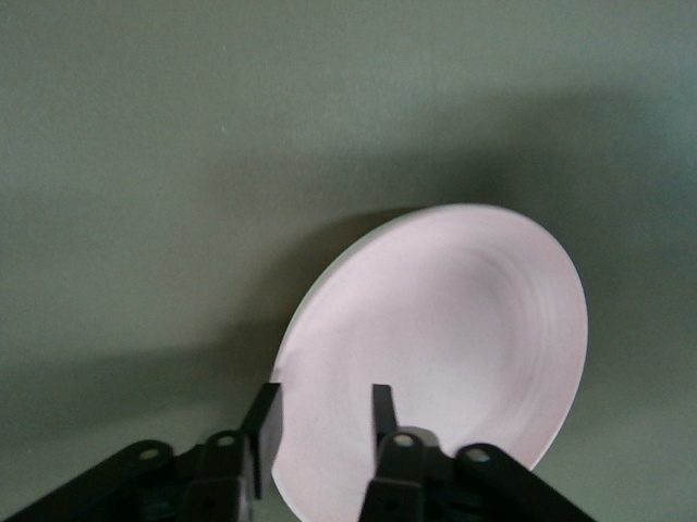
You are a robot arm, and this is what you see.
Operator: How far are you from the pale pink plate at pixel <453, 307>? Measure from the fingertips.
Robot: 94 millimeters
